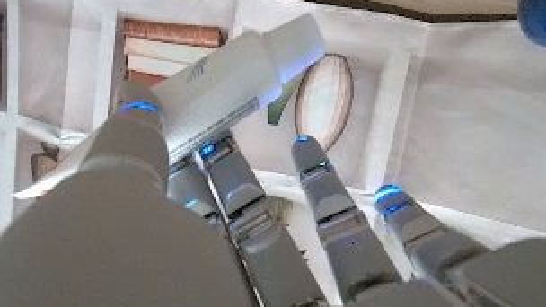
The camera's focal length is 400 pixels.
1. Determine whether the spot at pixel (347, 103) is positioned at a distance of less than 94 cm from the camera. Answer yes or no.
yes
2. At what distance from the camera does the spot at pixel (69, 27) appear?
48.8 cm
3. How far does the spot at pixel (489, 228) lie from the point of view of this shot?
45.1 cm
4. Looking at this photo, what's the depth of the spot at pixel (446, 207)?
46.8 cm
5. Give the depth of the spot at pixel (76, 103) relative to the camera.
49.1 cm
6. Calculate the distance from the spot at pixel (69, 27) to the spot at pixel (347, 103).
35.1 cm
